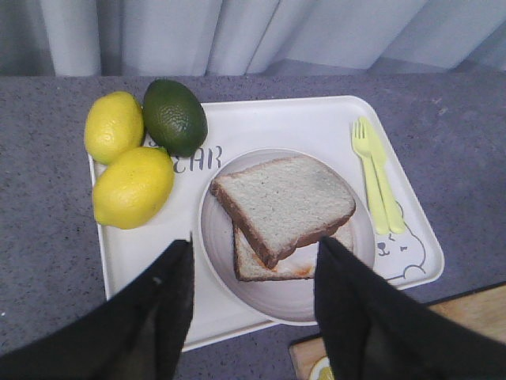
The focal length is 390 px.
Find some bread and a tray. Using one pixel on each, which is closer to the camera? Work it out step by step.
Bread: at (287, 202), depth: about 39.1 cm
Tray: at (311, 126), depth: about 52.4 cm
Compare the depths: 39.1 < 52.4
Closer to the camera: bread
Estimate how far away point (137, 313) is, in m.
0.07
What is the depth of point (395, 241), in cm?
47.5
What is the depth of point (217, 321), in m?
0.37
